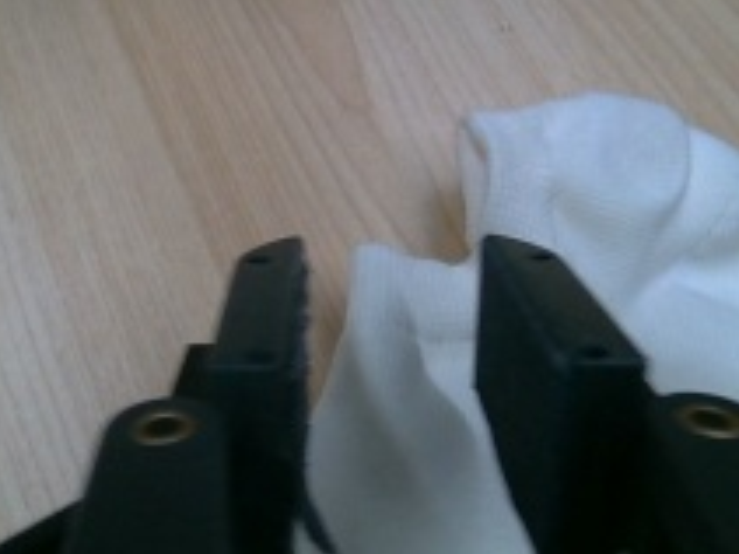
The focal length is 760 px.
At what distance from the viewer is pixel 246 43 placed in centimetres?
15.6

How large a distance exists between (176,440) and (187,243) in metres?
0.079

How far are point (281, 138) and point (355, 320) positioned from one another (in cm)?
6.0

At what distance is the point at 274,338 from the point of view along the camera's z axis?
7.3cm

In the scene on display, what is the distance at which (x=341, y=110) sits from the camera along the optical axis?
6.01 inches

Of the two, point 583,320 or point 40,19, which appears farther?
point 40,19

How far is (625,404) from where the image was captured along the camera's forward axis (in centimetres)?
7.1

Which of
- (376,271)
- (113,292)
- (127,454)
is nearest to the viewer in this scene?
(127,454)

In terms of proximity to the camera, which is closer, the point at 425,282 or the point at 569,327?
the point at 569,327

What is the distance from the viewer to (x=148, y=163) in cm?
14.4

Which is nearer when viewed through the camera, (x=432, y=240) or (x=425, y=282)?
(x=425, y=282)

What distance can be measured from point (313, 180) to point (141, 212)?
33mm

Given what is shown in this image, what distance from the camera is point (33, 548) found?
62 mm

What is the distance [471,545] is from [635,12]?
127 millimetres

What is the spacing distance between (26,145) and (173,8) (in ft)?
0.140

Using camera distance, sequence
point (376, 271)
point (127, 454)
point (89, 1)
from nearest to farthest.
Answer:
point (127, 454) → point (376, 271) → point (89, 1)

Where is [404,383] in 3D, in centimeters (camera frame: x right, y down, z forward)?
(0.4, 1.4, 9.9)

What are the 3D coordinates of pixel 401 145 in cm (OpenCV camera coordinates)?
(0.6, -2.6, 15.1)

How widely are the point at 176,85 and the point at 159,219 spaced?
0.098ft

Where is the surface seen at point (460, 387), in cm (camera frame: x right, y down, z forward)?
(1.2, 1.4, 10.1)

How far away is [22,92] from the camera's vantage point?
0.147m

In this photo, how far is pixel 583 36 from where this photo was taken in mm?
166

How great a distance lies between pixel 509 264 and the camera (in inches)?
3.47
